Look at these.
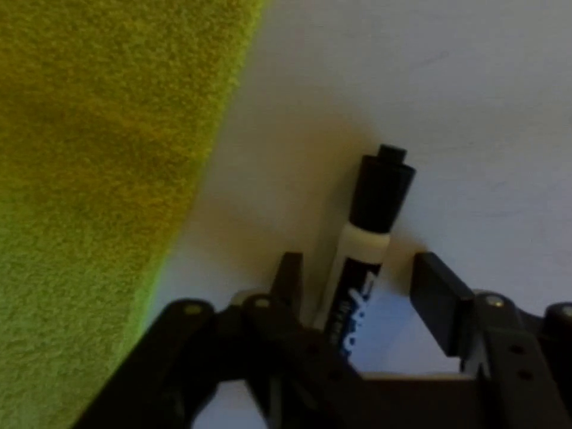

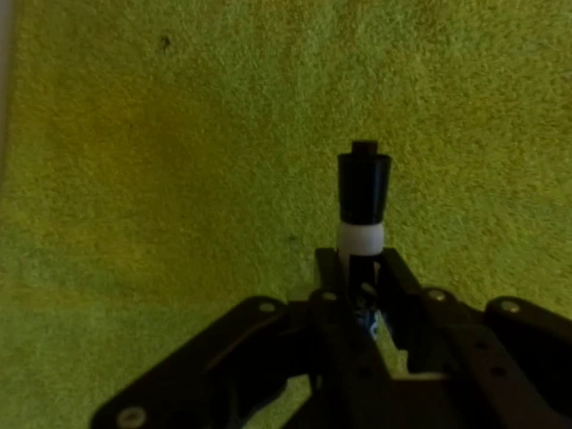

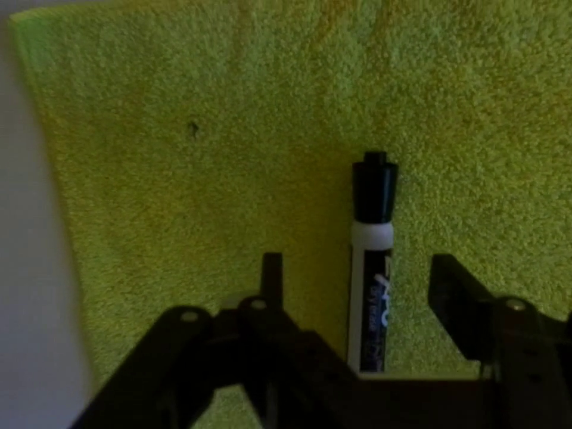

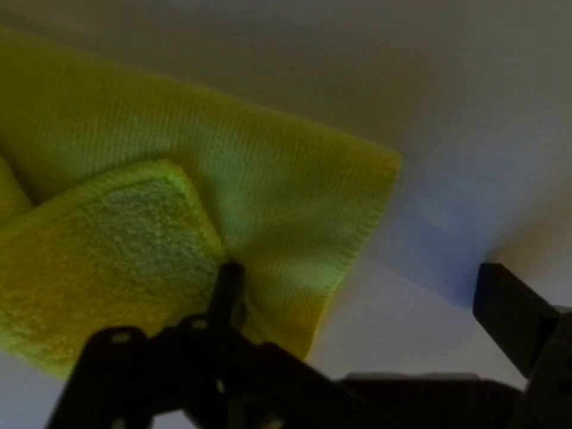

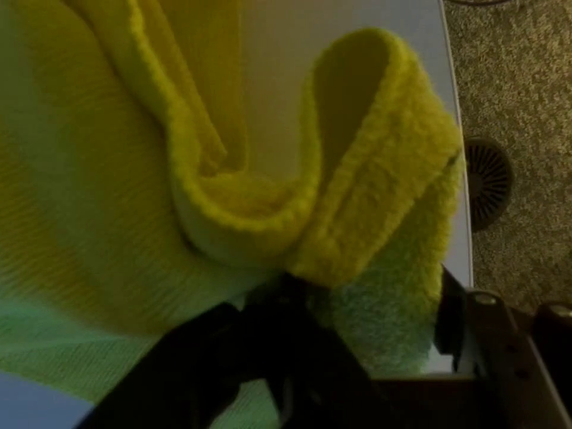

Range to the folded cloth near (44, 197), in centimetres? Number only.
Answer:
12.0
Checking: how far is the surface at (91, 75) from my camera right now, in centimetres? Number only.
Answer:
12.1
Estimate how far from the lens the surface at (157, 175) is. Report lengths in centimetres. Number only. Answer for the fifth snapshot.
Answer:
12.3
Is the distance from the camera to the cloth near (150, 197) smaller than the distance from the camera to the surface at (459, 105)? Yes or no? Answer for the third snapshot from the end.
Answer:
no
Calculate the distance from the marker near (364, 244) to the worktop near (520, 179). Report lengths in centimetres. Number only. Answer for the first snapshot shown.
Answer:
6.3
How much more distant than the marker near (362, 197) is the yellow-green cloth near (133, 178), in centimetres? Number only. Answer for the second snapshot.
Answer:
6.5
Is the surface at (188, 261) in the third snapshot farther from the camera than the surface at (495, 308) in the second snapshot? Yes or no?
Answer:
yes
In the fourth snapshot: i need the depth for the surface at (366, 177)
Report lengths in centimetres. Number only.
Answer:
13.8
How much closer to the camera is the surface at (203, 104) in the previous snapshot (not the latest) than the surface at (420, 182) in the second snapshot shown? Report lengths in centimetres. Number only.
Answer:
6.8
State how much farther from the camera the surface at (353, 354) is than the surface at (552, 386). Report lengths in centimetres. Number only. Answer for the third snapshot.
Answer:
10.3
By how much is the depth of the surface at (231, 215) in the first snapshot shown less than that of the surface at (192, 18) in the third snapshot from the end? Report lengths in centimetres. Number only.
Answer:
2.5
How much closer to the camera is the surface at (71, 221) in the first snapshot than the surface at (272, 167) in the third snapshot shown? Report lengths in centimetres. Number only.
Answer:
4.1
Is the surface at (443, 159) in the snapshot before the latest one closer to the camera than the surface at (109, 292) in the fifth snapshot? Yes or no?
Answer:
no
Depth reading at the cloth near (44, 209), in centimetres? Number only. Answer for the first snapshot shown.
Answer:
14.9
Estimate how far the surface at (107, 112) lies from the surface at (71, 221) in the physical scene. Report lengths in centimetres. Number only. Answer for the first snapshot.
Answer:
4.1
